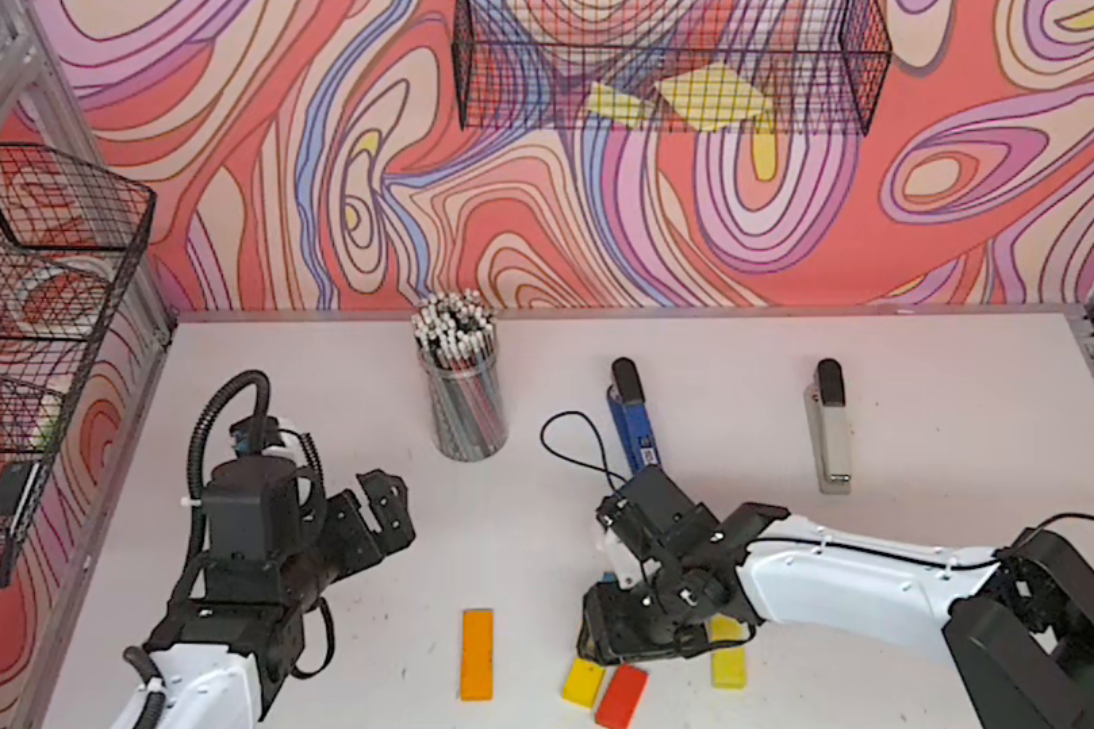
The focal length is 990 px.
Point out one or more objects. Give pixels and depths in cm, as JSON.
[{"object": "metal mesh pencil cup", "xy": [457, 334], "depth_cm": 95.6}, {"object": "yellow sticky notes", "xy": [717, 99], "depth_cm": 92.9}]
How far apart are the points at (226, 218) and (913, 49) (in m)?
0.779
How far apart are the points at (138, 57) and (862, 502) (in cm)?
88.2
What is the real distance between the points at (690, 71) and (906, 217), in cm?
39.4
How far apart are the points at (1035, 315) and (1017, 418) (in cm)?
20.8
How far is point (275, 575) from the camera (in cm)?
66.2
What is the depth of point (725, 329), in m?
1.262
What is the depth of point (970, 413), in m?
1.134
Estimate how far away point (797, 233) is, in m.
1.190
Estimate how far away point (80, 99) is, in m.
1.026
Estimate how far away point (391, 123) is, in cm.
107.4
